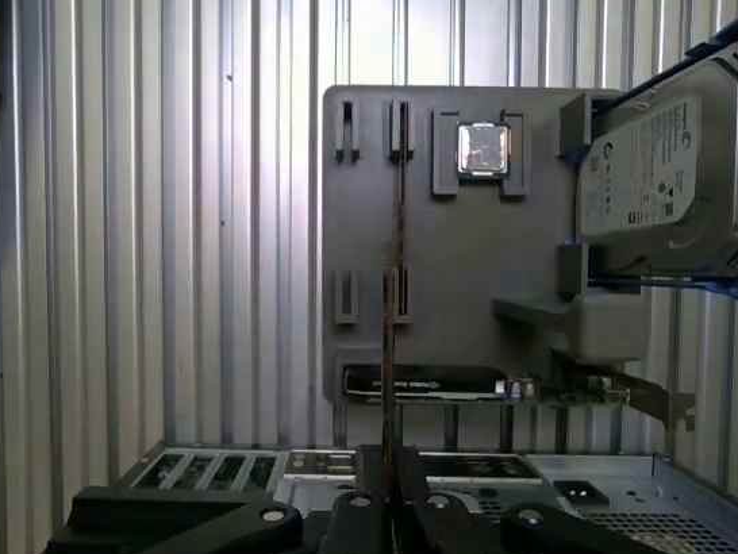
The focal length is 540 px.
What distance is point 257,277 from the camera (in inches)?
14.24

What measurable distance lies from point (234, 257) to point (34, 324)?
0.474 ft

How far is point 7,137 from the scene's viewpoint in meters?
0.35

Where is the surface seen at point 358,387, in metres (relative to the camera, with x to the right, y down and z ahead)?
(-0.006, 0.062, 0.297)

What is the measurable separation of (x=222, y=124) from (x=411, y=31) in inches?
5.60

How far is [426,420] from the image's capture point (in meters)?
0.37

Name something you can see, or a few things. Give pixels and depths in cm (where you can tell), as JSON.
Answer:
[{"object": "small square chip", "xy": [484, 147], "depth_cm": 35.2}, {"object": "ram", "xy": [392, 307]}]

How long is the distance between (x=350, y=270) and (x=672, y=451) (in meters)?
0.27

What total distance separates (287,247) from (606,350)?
211mm

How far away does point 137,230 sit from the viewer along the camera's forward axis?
35.6cm

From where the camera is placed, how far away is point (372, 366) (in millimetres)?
313

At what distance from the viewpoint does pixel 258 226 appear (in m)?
0.36

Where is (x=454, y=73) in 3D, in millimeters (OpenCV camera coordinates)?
(58, -137, 368)

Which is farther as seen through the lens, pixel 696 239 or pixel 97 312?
pixel 97 312

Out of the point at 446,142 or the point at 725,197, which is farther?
the point at 446,142

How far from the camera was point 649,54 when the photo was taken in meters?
0.38

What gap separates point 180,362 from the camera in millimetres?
359
